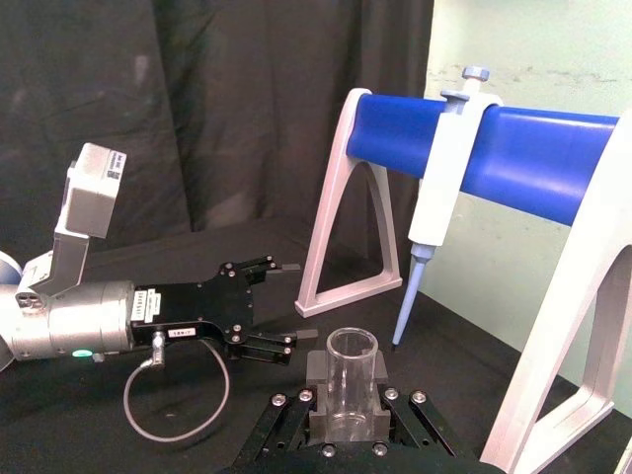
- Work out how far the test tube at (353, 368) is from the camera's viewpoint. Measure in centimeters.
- roughly 14 cm
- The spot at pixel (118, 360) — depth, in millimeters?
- roughly 424 mm
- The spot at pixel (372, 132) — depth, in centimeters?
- roughly 41 cm
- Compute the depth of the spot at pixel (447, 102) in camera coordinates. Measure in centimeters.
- roughly 29 cm
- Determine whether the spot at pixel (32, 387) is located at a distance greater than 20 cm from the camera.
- yes
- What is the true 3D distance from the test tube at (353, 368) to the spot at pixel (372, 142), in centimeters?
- roughly 31 cm
